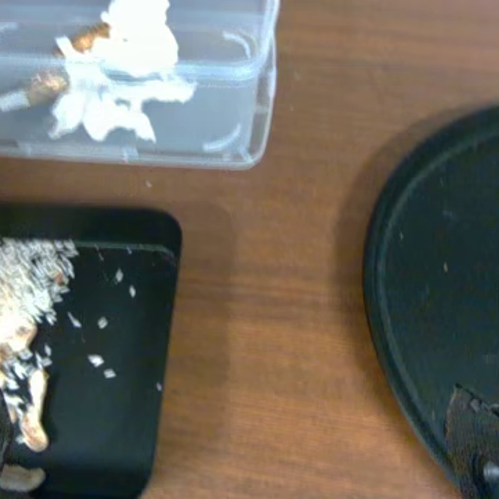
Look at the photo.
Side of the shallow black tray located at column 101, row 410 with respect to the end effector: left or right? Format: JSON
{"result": "left"}
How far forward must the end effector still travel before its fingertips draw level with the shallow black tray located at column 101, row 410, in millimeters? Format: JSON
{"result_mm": 141}
